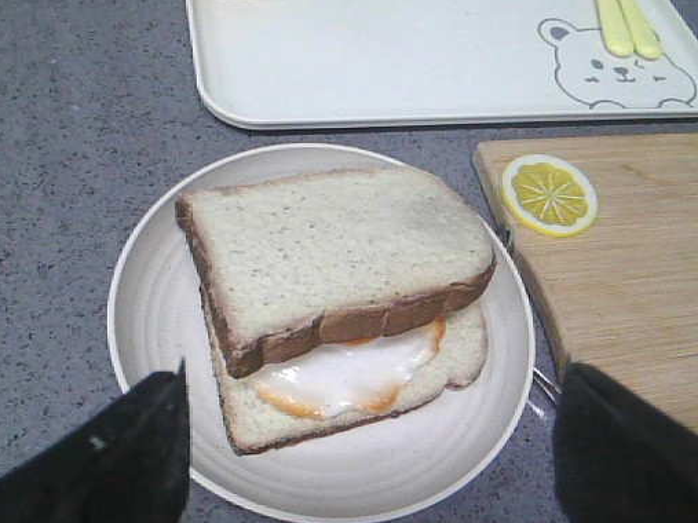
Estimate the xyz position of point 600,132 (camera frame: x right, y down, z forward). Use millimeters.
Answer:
(170, -87, 451)

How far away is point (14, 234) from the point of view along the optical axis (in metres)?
0.339

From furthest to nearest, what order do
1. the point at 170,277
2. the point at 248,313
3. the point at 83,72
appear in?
the point at 83,72 > the point at 170,277 > the point at 248,313

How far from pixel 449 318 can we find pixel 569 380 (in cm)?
22.7

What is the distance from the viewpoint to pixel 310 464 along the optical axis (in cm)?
29.7

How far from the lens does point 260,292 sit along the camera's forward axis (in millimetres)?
284

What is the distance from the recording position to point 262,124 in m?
0.391

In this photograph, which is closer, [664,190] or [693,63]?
[664,190]

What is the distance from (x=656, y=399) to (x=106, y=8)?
39.8 cm

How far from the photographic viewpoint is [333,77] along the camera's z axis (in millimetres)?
438

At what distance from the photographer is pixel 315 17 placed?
46.8 cm

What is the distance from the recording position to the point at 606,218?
39.2 cm

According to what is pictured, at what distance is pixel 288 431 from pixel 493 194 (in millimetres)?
187

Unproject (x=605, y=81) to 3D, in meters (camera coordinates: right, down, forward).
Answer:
(0.184, -0.129, 0.481)

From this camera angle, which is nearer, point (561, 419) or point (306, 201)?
point (561, 419)

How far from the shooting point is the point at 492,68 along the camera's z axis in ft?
1.544

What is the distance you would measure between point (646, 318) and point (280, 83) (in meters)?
0.257

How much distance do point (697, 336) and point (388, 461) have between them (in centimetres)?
18.3

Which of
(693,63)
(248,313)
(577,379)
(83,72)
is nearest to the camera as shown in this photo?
(577,379)

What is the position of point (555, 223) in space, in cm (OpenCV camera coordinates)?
(11.7, -2.1, 37.9)

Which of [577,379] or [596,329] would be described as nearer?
[577,379]

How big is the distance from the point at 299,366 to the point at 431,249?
0.082 m

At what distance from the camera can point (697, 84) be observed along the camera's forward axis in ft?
1.615
